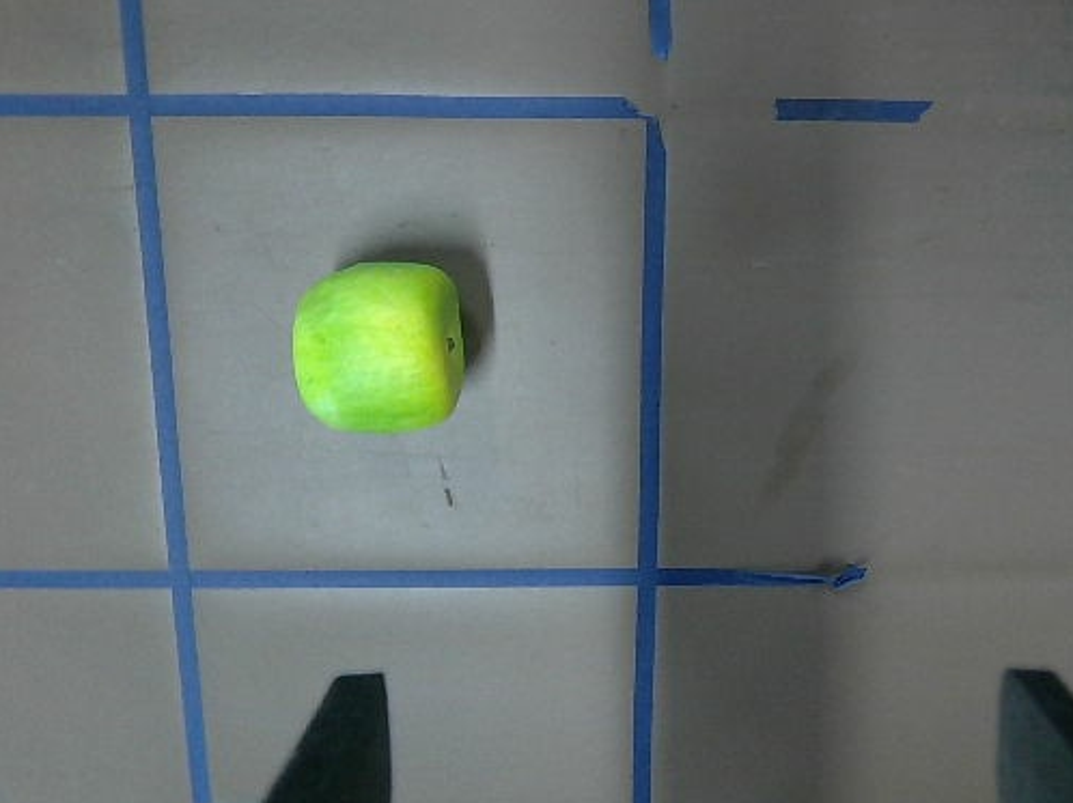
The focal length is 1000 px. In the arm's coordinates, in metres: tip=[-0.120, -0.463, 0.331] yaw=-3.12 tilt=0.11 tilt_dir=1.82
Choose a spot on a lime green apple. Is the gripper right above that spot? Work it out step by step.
Lime green apple: at (378, 349)
Going straight down, the gripper lands at: (630, 299)
Error right in the image ~ -0.107 m
Error up in the image ~ -0.006 m
Image right, in the arm's axes = (cos(yaw), sin(yaw)) = (cos(-3.12), sin(-3.12)) = (-1.000, -0.022)
Image up, in the arm's axes = (-sin(yaw), cos(yaw)) = (0.022, -1.000)
Move = error right * image right + error up * image up = -0.107 * (-1.000, -0.022) + (-0.006) * (0.022, -1.000) = (0.107, 0.008) m
Goal = tip + move = (-0.120, -0.463) + (0.107, 0.008) = (-0.013, -0.455) m
Distance to move = sqrt(0.107**2 + 0.008**2) = 0.107 m
Lined up (within 0.02 m)? 0.107 >= 0.02, so no
